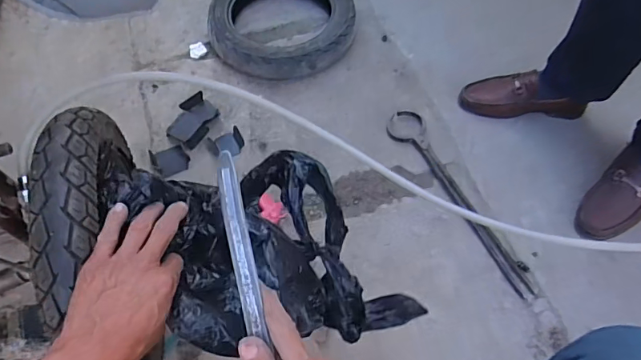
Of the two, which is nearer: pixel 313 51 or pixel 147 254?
pixel 147 254

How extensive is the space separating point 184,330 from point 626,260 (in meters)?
0.888

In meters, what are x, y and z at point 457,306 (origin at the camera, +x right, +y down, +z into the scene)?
(0.262, 0.242, 0.878)

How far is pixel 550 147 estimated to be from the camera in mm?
1068

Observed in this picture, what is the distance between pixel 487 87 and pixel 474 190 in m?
0.276

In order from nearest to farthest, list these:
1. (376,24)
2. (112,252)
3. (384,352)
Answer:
(112,252) < (384,352) < (376,24)

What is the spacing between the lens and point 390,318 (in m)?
0.609

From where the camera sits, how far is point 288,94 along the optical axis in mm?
1136

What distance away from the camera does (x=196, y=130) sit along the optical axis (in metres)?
1.047

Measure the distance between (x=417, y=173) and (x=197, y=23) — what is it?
0.759 metres

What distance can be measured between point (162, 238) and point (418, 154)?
2.284ft

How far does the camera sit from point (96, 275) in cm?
42.4

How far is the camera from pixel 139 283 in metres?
0.429

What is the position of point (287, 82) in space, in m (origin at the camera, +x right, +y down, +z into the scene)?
(-0.083, -0.246, 1.153)

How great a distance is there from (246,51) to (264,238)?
718 mm

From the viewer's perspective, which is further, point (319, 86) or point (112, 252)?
point (319, 86)

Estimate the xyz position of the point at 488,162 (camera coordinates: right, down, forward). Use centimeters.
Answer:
(37.6, -4.0, 103.1)

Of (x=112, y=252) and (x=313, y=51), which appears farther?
(x=313, y=51)

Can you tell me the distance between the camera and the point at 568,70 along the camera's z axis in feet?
3.288

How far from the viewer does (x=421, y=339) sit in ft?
2.722

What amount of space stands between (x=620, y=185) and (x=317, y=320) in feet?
2.527

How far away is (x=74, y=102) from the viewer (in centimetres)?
115.5

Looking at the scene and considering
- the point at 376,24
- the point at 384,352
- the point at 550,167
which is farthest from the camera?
the point at 376,24
